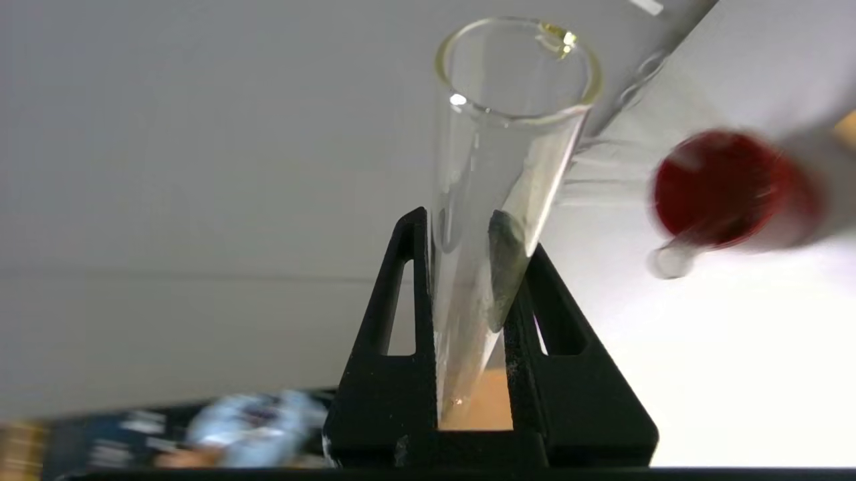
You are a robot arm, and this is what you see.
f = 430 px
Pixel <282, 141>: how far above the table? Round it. 12 inches
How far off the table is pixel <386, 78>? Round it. 10 inches
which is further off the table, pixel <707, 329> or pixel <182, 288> pixel <182, 288>
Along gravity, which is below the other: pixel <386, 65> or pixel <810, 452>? pixel <810, 452>
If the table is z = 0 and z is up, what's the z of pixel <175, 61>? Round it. 16 inches
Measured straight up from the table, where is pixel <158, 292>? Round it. 16 inches
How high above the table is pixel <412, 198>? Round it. 6 inches
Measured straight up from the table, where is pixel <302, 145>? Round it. 12 inches
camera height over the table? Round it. 15 inches
